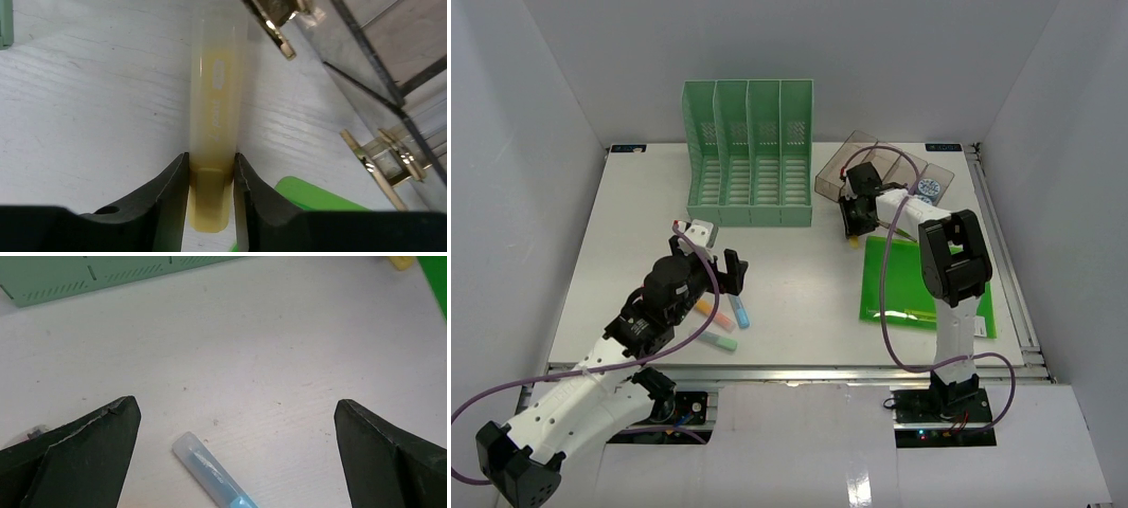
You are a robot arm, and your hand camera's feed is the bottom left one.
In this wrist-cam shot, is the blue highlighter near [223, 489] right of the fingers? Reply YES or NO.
NO
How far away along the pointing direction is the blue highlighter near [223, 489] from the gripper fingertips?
Along the tool axis, the blue highlighter near [223, 489] sits beyond the tool tip by 3.4 centimeters.
